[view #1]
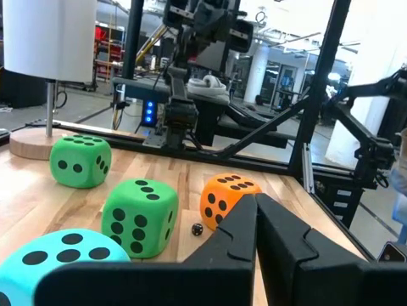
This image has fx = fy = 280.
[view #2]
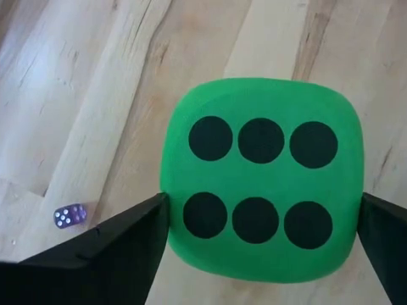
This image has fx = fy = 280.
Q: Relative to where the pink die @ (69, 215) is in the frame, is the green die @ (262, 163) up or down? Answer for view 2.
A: Up.
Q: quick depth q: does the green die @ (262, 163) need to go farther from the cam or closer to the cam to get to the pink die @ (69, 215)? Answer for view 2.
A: Farther.
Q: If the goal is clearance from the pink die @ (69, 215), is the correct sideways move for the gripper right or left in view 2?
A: Right.
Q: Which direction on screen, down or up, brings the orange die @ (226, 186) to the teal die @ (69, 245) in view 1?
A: Down.
